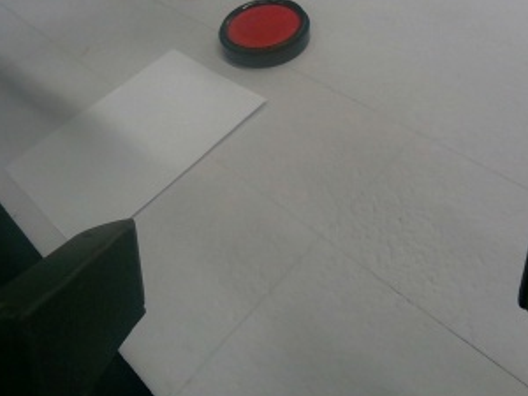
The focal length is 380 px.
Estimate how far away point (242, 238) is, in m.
0.207
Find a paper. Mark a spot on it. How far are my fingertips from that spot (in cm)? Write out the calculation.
Where the fingertips would meet: at (325, 231), depth ≈ 11.2 cm
Paper: at (99, 168), depth ≈ 24.4 cm
Ahead = object depth - fingertip depth = 24.4 - 11.2 = 13.2 cm
Right of the fingertips ≈ -13.4 cm
Down from the fingertips ≈ -3.3 cm
Straight-line distance = √(ahead² + right² + down²) = √(13.2² + (-13.4)² + (-3.3)²) = 19.1 cm
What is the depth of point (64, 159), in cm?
25.1
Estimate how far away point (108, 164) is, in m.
0.245
